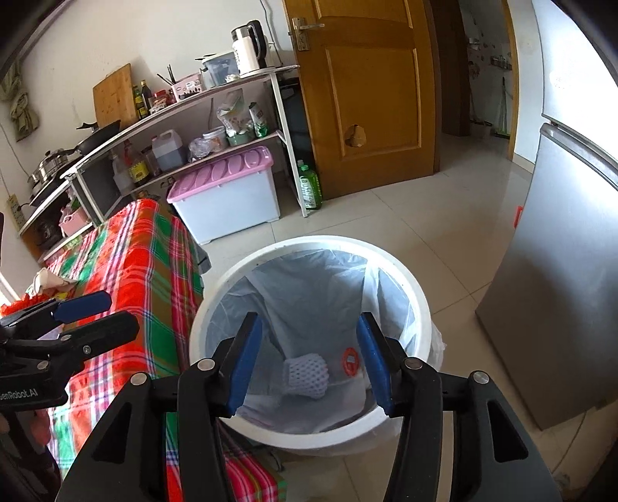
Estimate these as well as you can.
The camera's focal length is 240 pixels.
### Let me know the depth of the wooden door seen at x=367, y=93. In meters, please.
0.920 meters

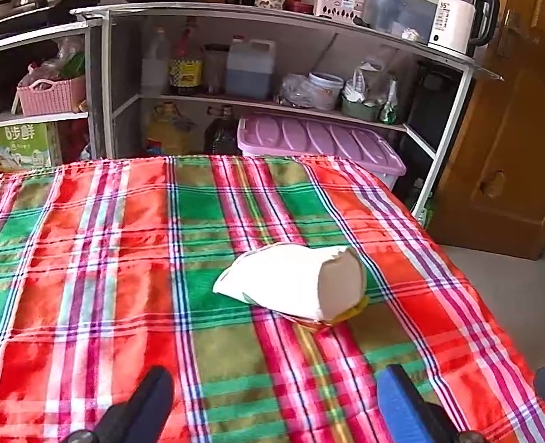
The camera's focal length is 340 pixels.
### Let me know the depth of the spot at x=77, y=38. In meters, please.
0.753 meters

